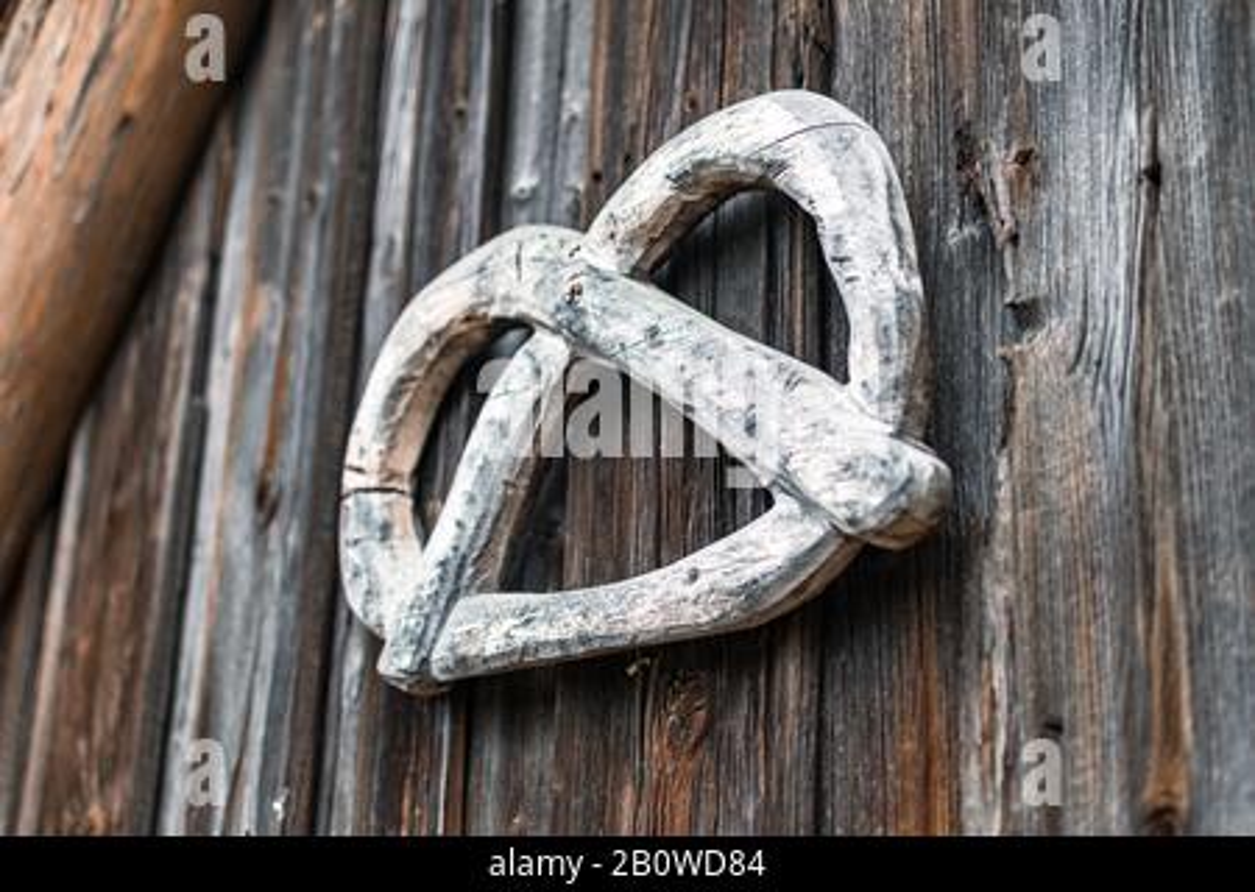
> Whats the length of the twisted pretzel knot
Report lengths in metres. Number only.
0.45
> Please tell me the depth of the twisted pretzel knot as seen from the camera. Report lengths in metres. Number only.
1.67
